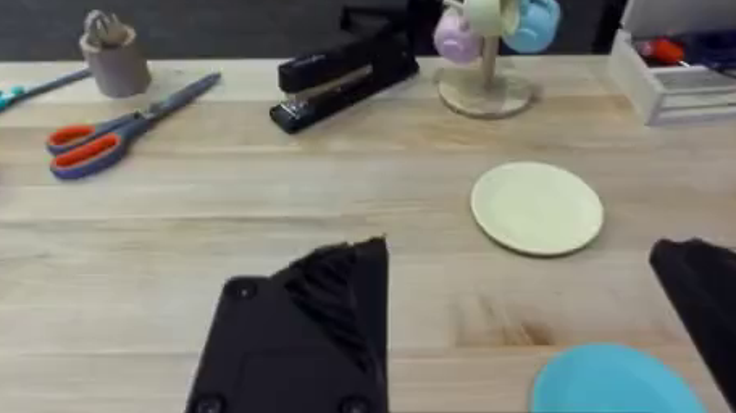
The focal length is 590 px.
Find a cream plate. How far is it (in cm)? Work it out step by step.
Position in the image: (538, 208)
Opposite edges: (472, 208), (602, 208)
Size in the image = 602 - 472 = 130 px
Actual size ≈ 11.4 cm
Depth = focal length · actual size / size in the image = 590 · 11.4 / 130 = 51.7 cm
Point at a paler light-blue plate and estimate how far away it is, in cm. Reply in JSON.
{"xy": [602, 379], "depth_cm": 40.7}
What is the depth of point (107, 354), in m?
0.429
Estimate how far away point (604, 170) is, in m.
0.566
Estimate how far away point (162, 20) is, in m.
2.608
